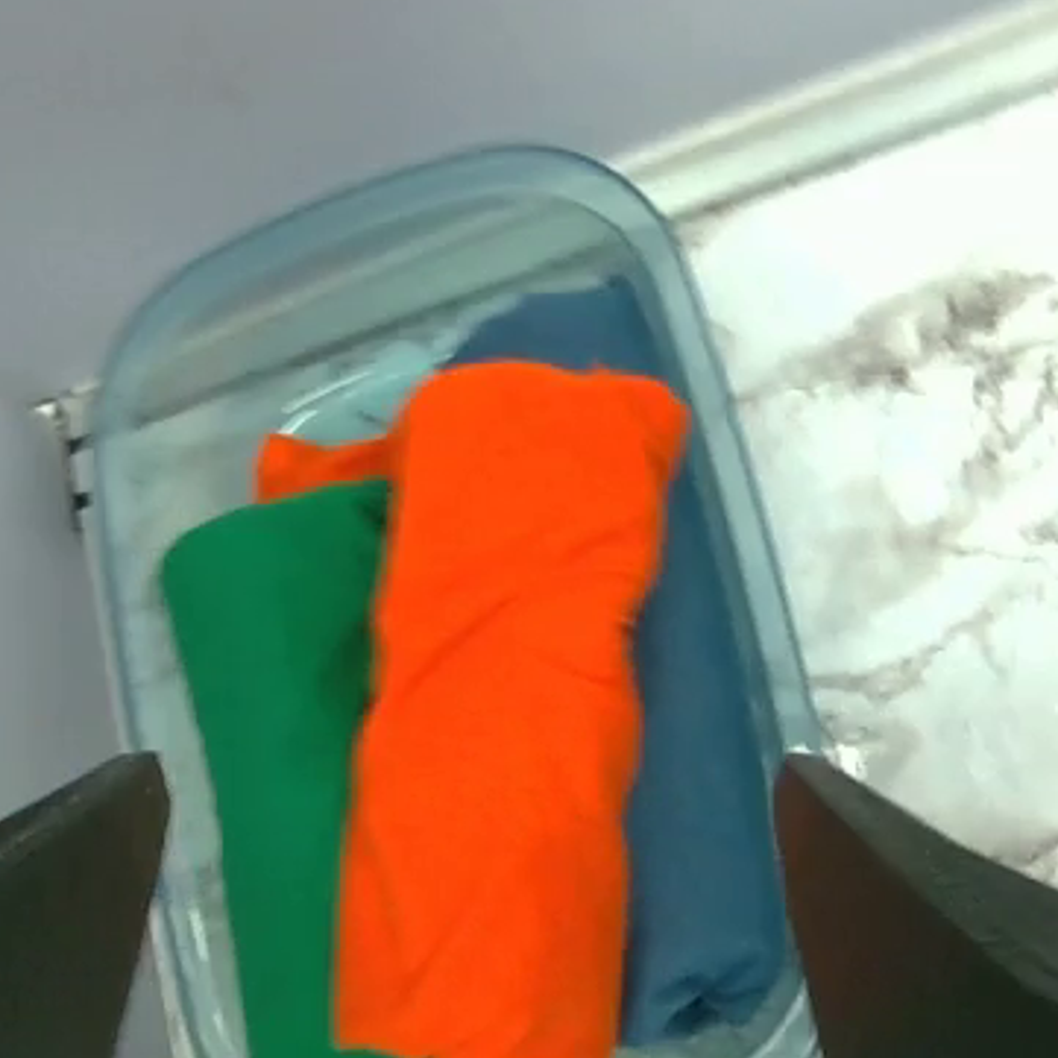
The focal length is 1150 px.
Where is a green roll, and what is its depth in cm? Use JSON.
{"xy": [265, 584], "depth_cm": 41.0}
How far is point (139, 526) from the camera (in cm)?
46.8
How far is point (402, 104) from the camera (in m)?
0.431
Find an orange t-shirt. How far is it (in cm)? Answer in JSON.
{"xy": [482, 942], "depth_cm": 35.9}
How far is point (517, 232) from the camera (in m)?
0.438
